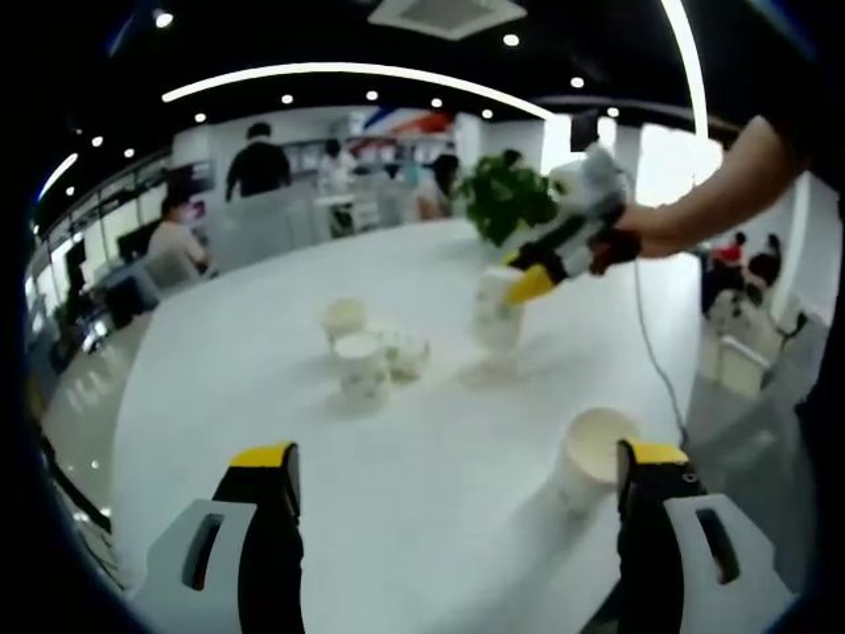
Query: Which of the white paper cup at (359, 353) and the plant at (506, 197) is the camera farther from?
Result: The plant.
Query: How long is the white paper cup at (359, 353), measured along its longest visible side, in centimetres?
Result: 8.9 cm.
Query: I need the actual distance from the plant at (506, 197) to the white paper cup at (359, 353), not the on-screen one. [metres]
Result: 0.543 m.
